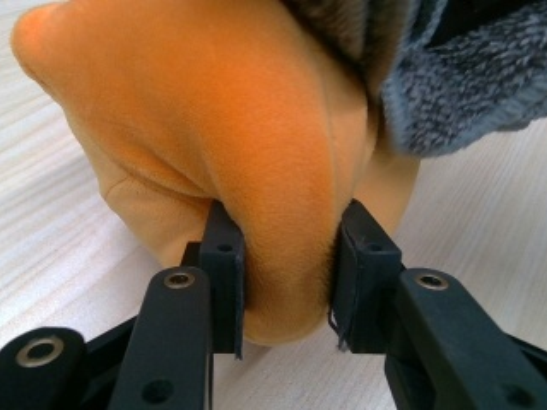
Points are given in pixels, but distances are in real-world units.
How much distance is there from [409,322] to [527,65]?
0.228ft

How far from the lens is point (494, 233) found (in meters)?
0.200

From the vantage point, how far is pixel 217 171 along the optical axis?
80 millimetres

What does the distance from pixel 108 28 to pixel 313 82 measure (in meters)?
0.053

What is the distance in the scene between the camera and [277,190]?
0.256 feet

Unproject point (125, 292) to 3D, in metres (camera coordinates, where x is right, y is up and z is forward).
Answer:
(-0.060, -0.035, 0.146)

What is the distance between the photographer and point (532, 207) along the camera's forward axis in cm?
21.7

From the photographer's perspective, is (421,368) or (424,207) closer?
(421,368)

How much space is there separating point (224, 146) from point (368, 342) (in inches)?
2.09

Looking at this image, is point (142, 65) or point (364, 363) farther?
point (364, 363)

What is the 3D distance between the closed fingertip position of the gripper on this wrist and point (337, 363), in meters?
0.064

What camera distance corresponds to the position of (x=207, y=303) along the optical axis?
0.215 feet

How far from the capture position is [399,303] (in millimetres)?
73

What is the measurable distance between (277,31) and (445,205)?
0.156m

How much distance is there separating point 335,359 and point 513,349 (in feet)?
0.313

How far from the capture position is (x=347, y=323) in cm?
8.3

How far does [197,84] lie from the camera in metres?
0.091

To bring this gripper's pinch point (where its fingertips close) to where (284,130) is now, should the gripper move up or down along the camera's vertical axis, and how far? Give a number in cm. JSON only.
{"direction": "up", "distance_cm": 2.3}

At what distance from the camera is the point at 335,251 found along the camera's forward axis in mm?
89

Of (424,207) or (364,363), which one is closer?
(364,363)

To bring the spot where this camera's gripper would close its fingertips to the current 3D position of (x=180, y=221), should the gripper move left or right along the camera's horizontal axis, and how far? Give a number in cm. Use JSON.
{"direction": "left", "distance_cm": 3.0}

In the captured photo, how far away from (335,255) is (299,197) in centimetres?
1.9

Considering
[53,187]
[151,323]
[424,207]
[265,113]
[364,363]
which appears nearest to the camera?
[151,323]

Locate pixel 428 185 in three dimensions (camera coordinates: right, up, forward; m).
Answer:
(0.087, 0.011, 0.215)

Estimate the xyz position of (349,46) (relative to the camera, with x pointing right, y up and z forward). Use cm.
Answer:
(2.0, 4.1, 9.7)

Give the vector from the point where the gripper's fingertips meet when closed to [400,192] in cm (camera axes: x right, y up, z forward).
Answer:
(4.0, 1.2, 1.5)

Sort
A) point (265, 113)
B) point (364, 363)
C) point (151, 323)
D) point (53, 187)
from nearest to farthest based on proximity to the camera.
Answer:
point (151, 323)
point (265, 113)
point (364, 363)
point (53, 187)
